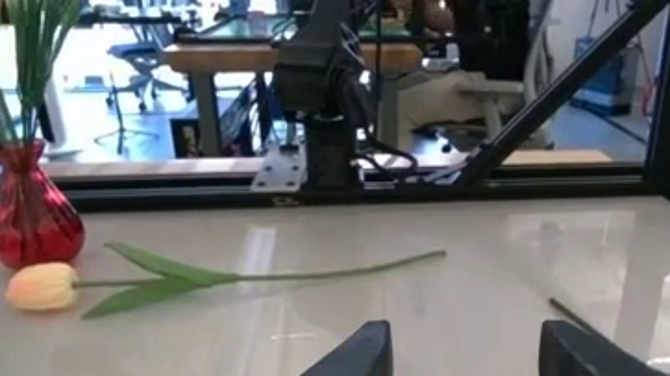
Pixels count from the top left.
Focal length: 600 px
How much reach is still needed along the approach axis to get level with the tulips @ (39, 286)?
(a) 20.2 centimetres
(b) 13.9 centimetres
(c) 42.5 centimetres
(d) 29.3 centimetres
d
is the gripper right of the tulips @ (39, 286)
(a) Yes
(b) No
a
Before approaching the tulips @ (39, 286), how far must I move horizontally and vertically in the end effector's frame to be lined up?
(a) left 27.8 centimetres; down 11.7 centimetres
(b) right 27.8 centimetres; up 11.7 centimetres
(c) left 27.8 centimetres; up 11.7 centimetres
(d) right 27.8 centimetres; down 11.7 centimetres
a
